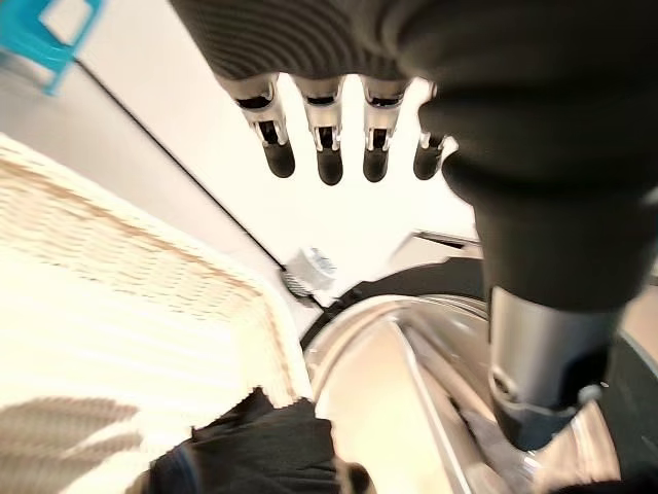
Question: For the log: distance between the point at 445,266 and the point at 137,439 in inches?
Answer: around 14.4 in

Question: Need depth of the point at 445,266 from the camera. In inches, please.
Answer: around 16.7 in

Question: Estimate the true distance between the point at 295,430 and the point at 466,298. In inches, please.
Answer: around 11.2 in

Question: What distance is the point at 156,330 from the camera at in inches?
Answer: around 11.3 in

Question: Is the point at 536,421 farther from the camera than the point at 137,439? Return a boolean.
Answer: false

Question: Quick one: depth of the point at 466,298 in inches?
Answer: around 15.1 in

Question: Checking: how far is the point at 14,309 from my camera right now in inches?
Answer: around 8.2 in

